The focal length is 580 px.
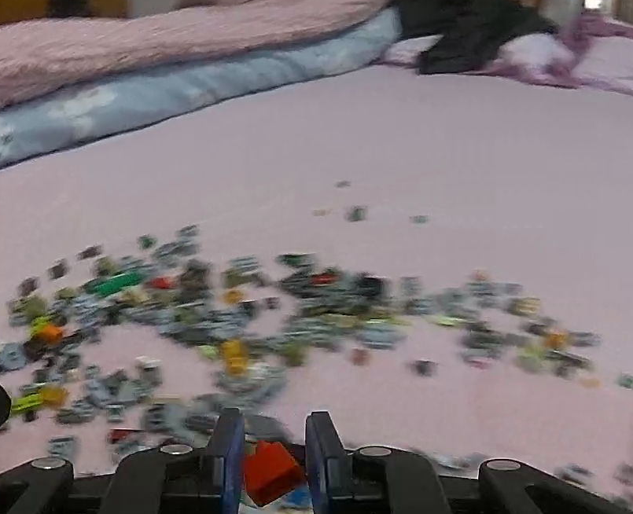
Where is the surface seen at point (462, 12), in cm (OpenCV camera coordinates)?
(40.9, -67.3, 148.1)

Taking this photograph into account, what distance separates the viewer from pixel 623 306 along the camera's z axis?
1.240 feet

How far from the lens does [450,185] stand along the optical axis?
58.6 cm

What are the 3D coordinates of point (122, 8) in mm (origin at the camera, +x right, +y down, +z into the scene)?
(-926, -1226, 2559)

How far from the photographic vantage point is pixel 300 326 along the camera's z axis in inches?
13.32

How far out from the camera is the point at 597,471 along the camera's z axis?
23.9cm

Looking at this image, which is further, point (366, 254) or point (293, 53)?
point (293, 53)

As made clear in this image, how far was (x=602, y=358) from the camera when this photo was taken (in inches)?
12.69

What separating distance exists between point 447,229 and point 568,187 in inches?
8.53

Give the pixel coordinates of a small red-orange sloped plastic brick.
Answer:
(272, 471)

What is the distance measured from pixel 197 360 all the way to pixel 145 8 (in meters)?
2.699

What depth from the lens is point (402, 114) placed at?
0.901 metres

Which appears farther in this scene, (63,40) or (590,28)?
(590,28)

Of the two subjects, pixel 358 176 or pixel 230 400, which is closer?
pixel 230 400

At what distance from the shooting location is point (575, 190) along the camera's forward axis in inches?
23.61

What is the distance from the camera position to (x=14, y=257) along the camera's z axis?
41.8 cm

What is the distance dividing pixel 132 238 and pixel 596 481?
36.9 cm

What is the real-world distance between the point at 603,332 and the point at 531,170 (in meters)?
0.351
